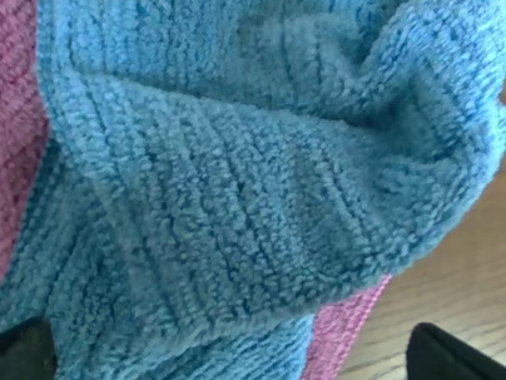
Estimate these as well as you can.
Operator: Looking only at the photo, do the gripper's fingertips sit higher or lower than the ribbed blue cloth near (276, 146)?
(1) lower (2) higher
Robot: (1)
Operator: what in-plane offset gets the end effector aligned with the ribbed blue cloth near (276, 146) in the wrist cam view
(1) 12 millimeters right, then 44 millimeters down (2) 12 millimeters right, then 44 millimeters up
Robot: (2)
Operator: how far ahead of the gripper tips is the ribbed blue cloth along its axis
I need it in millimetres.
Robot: 20 millimeters.
